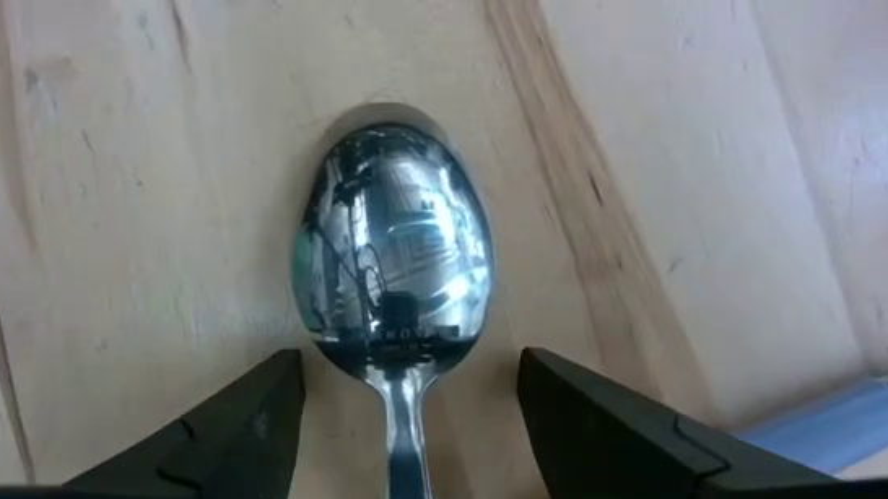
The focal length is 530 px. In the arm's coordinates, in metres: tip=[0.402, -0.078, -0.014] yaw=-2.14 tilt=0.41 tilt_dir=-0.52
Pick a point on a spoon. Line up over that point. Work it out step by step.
Spoon: pixel (396, 283)
Where the gripper would land: (422, 381)
Error right in the image ≈ -0.005 m
Error up in the image ≈ 0.019 m
Image right, in the arm's axes = (cos(yaw), sin(yaw)) = (cos(-2.14), sin(-2.14)) = (-0.539, -0.842)
Image up, in the arm's axes = (-sin(yaw), cos(yaw)) = (0.842, -0.539)
Move = error right · image right + error up · image up = -0.005 · (-0.539, -0.842) + 0.019 · (0.842, -0.539) = (0.019, -0.006) m
Goal = tip + move = (0.402, -0.078) + (0.019, -0.006) = (0.421, -0.084) m
Distance to move = √(0.019² + (-0.006)²) = 0.01992 m
Already lined up (within 0.02 m)? 0.01992 < 0.02, so yes
